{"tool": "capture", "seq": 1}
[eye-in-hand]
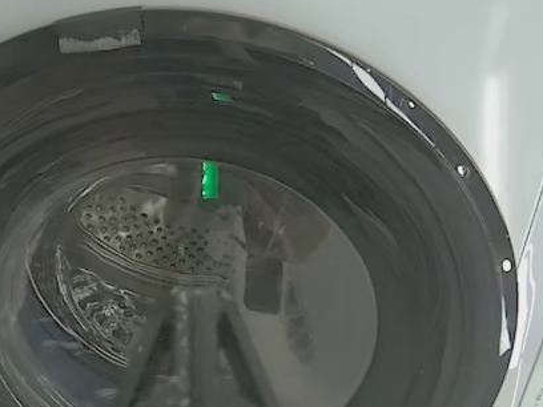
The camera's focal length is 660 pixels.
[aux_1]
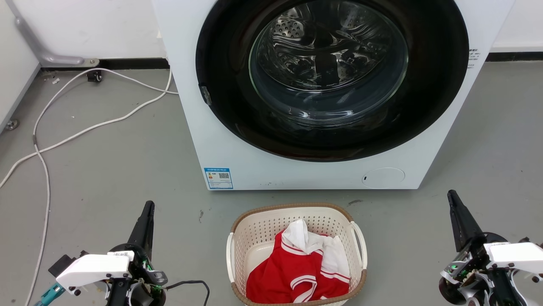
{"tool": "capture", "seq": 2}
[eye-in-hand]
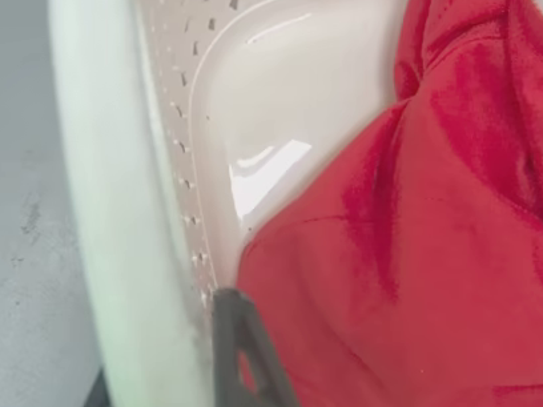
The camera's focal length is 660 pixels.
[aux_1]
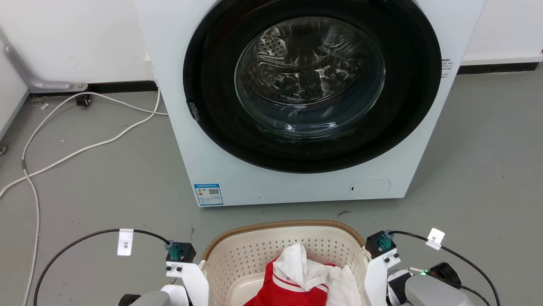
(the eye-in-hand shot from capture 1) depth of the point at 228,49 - 37.5 cm
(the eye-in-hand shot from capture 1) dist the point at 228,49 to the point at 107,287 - 24.6 cm
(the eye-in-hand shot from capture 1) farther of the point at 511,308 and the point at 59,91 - the point at 511,308
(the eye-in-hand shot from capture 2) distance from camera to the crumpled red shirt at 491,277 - 23.5 cm
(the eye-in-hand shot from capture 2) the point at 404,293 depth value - 24.1 cm
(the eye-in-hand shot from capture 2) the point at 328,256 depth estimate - 25.8 cm
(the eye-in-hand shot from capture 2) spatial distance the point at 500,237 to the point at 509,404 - 6.2 cm
